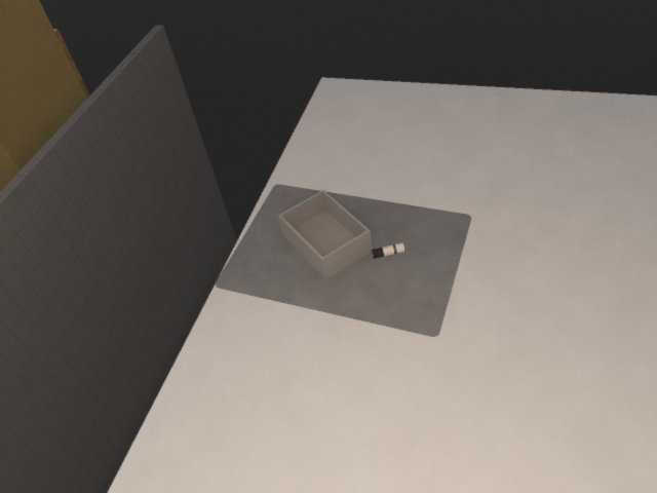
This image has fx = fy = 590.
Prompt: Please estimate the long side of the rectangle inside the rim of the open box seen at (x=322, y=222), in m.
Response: 0.117

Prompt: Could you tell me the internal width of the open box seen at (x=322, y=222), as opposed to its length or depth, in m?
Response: 0.082

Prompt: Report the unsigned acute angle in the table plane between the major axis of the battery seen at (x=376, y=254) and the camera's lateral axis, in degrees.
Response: 10

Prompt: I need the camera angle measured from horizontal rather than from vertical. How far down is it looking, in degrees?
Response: 47

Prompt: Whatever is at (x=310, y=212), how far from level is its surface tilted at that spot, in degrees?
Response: 89

